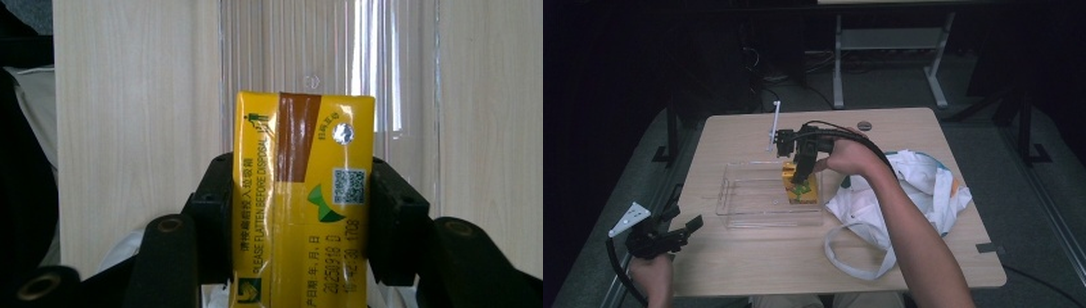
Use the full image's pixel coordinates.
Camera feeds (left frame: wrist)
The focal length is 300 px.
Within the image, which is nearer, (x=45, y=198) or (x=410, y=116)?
(x=410, y=116)

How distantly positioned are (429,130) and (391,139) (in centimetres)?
4.0

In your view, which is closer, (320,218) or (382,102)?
(320,218)

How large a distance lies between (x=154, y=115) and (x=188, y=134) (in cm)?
3.6

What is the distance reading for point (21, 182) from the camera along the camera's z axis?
12.68 inches

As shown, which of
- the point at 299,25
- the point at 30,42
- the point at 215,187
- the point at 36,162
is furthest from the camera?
the point at 30,42

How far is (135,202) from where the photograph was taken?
272mm

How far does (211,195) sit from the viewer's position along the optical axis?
64 mm

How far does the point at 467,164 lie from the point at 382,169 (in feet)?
0.905

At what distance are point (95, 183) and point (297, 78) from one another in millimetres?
211

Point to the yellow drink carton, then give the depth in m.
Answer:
(301, 208), 0.070 m

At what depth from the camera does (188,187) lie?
0.275 metres

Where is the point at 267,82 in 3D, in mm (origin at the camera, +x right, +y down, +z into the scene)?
(-4, -67, 278)

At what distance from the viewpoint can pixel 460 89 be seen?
0.293 m

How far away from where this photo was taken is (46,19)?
34.07 inches

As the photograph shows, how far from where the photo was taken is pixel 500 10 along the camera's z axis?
0.294 meters

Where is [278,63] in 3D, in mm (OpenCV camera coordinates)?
(6, -85, 279)

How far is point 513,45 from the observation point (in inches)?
11.70
